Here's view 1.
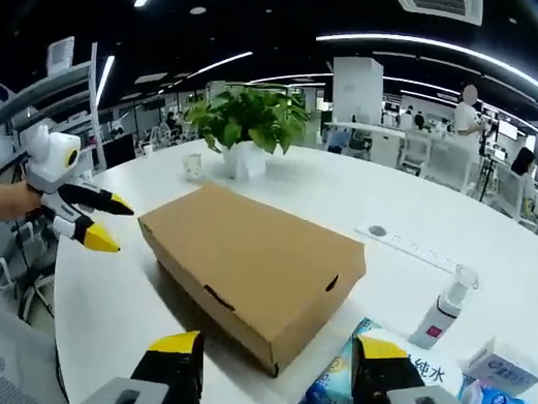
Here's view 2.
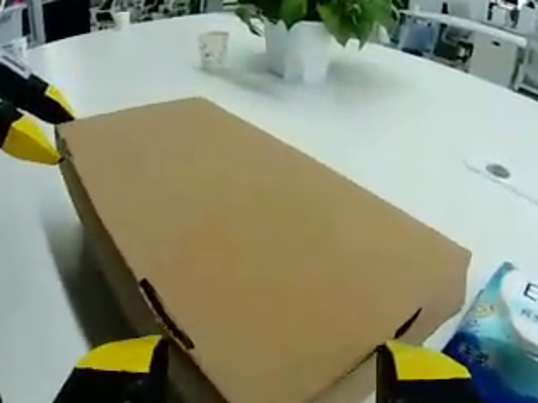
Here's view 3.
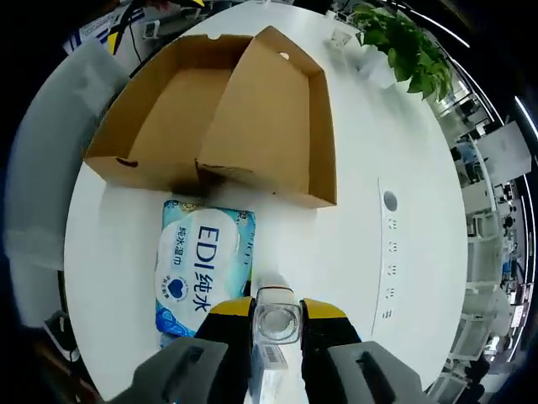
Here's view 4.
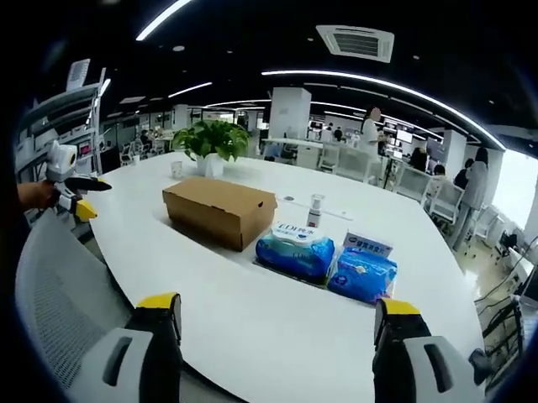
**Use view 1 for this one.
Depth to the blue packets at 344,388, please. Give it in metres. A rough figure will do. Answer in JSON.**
{"estimate_m": 0.11}

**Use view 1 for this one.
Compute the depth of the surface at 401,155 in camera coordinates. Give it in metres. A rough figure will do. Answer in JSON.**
{"estimate_m": 2.64}

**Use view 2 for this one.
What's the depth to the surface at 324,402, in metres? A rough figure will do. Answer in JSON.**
{"estimate_m": 0.11}

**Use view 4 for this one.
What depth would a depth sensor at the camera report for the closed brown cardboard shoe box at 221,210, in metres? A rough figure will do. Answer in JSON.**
{"estimate_m": 0.36}

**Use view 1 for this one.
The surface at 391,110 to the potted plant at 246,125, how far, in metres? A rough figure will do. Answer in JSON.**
{"estimate_m": 5.92}

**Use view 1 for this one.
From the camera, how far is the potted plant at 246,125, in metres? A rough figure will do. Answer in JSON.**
{"estimate_m": 0.59}

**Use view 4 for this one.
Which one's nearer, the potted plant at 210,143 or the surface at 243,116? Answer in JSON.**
{"estimate": "potted plant at 210,143"}

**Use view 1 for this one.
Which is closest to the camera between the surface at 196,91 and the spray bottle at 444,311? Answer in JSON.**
{"estimate": "spray bottle at 444,311"}

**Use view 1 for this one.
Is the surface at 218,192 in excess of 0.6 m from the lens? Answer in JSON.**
{"estimate": false}

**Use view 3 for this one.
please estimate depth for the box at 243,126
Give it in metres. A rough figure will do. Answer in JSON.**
{"estimate_m": 0.16}

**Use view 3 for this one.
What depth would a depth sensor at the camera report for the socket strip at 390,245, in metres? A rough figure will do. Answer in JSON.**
{"estimate_m": 0.27}

